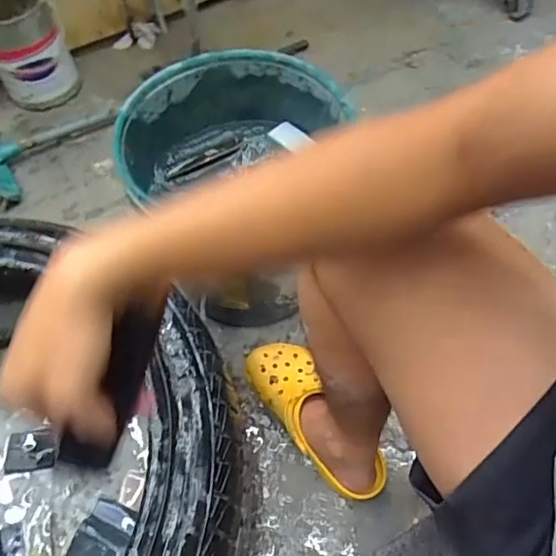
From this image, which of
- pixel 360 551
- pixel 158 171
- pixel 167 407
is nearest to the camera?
pixel 167 407

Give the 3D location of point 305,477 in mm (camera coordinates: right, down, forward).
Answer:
(39, 285, 710)

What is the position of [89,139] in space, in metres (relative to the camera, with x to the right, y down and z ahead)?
(-0.406, -0.298, 1.071)

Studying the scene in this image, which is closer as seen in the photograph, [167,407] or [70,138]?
[167,407]

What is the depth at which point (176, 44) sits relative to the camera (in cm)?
119.1

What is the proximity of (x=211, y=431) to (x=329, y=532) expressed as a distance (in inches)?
11.11

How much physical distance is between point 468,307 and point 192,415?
293 mm

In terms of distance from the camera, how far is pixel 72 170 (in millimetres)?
1087

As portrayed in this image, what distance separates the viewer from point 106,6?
117.4cm

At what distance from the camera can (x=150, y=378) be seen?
53.4 centimetres

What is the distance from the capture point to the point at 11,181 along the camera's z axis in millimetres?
1010

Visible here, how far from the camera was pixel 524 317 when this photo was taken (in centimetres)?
37.9

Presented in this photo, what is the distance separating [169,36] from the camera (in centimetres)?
118.0

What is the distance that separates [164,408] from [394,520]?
36.8 cm

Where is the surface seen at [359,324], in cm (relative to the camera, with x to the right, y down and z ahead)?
(7.0, 4.0, 42.7)

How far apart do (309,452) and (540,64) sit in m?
0.559

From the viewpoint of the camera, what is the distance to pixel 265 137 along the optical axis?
776mm

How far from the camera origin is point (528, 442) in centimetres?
35.4

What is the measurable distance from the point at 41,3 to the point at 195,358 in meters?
0.922

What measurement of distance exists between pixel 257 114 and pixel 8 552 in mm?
722

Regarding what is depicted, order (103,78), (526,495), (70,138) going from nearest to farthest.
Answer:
(526,495), (70,138), (103,78)

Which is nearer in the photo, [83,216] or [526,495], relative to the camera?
[526,495]

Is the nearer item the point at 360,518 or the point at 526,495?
the point at 526,495
